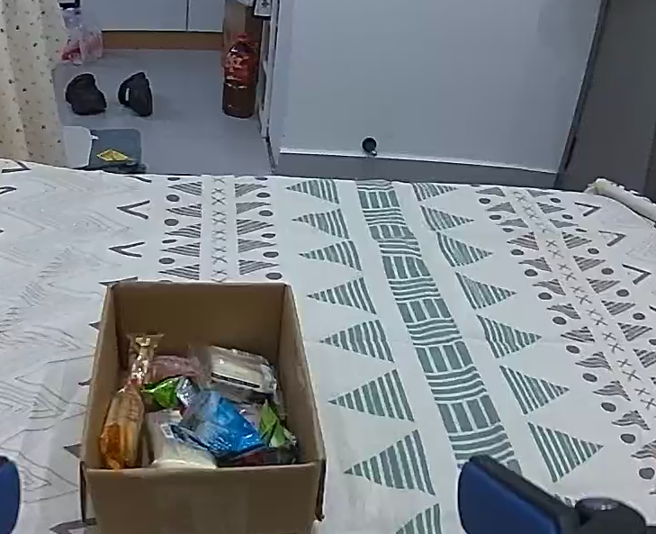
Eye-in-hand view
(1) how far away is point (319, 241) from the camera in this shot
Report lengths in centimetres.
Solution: 83
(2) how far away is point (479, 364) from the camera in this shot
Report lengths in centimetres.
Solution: 67
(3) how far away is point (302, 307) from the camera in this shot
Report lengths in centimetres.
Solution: 71
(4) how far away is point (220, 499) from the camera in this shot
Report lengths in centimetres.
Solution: 40
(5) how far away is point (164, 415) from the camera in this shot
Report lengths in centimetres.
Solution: 50
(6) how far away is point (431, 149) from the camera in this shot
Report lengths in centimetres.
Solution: 202
